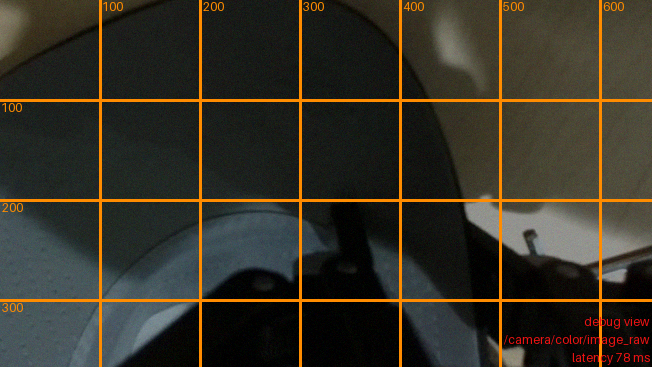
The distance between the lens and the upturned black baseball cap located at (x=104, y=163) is 0.177 metres.
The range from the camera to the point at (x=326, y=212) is 0.172 metres.
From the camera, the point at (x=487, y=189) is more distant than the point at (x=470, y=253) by 0.041 metres.
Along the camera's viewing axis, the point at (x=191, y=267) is 0.186 metres out.
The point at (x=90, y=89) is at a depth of 0.171 metres.
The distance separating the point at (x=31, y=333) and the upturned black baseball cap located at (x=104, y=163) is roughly 0.070 metres.
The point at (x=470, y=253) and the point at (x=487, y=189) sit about 0.046 metres from each other.
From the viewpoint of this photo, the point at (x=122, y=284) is 0.190 metres away.
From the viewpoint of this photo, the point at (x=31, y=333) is 0.196 metres away.
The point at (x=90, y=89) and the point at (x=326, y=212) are 0.079 metres apart.
